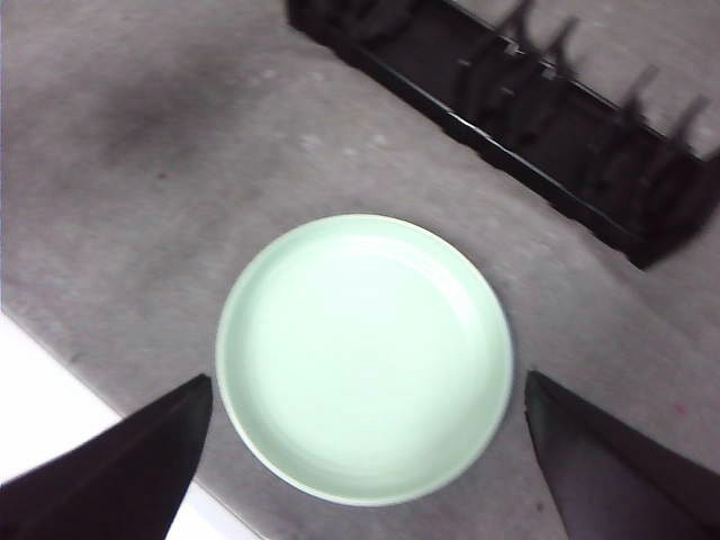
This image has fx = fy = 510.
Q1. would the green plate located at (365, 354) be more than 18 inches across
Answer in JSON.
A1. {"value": false}

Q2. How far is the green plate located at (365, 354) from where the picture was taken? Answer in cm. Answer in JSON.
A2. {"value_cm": 37.6}

